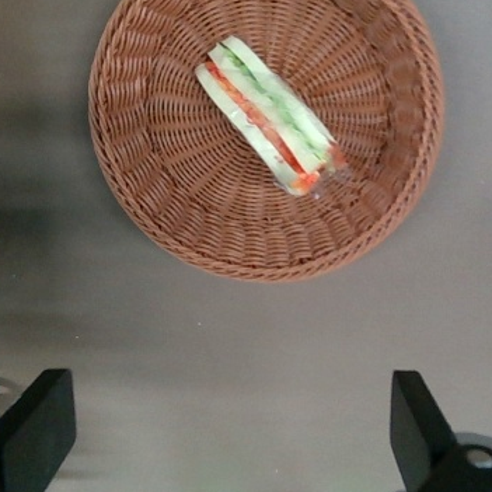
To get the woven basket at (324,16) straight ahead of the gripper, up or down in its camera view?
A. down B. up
B
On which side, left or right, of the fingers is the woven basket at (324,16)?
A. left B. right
B
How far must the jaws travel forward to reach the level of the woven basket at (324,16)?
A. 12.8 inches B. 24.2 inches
A
